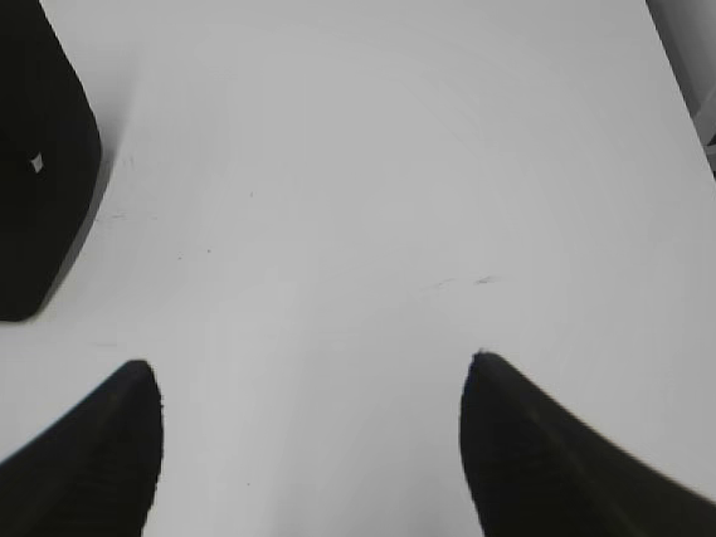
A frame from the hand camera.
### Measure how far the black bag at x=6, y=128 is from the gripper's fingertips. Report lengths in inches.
12.1

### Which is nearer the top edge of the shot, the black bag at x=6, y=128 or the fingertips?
the black bag at x=6, y=128

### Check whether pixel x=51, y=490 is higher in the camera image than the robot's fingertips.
no

